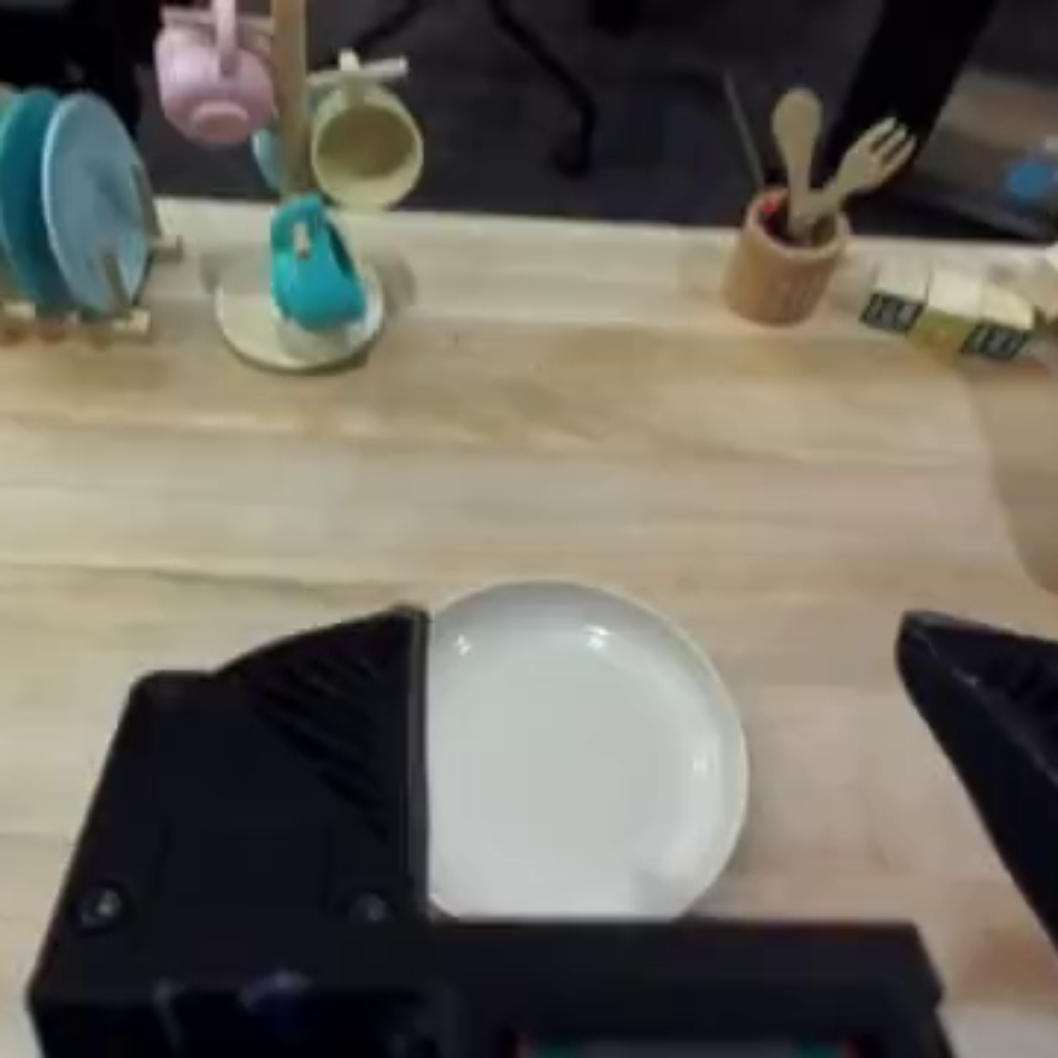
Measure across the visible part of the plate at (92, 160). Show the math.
Physical size ≈ 11.7 cm
Opposite edges: (81, 94), (106, 313)
Size in pixels = √((106 − 81)² + (313 − 94)²) = 220 px
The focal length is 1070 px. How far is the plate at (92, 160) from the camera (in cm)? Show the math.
Depth = focal length × physical size / size in pixels = 1070 × 11.7 / 220 = 56.9 cm
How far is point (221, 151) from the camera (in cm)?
202.9
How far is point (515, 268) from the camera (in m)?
0.679
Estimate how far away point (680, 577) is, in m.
0.565
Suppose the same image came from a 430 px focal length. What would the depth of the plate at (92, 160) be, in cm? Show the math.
Depth = focal length × physical size / size in pixels = 430 × 11.7 / 220 = 22.9 cm
